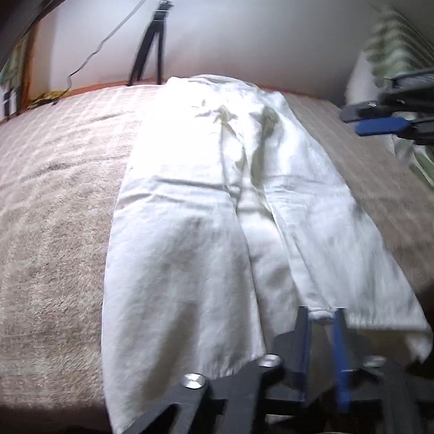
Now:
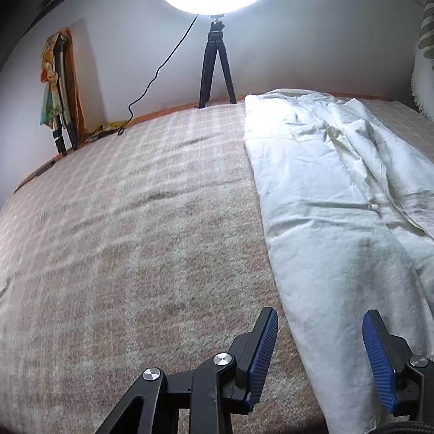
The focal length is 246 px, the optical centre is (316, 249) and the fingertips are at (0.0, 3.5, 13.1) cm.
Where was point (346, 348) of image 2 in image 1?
[126, 326]
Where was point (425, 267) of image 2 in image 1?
[262, 256]
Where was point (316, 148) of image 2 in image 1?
[201, 130]
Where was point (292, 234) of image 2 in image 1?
[131, 207]
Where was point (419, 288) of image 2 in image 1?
[249, 278]
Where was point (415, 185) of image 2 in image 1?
[288, 169]
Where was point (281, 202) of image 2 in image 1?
[137, 177]
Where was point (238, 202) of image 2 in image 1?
[111, 177]
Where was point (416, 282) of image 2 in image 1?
[246, 271]
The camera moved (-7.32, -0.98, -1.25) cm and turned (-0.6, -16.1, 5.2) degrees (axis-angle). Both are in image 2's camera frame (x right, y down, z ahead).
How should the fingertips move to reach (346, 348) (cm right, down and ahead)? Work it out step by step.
Match in image 1: (126, 326)
Lens distortion: too large to triangulate
Depth by eye: about 12.0 cm
Right of the camera: about 1.6 cm
Down from the camera: about 5.1 cm
From the fingertips = (right, down, depth) - fingertips = (1.6, 5.1, 12.0) - (0.0, 3.5, 13.1) = (1.6, 1.6, -1.1) cm
Between the fingers? maybe
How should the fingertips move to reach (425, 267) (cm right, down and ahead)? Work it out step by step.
Match in image 1: (262, 256)
Lens distortion: too large to triangulate
Depth by eye: about 17.5 cm
Right of the camera: about 8.3 cm
Down from the camera: about 1.3 cm
From the fingertips = (right, down, depth) - fingertips = (8.3, 1.3, 17.5) - (0.0, 3.5, 13.1) = (8.3, -2.2, 4.4) cm
Between the fingers? no
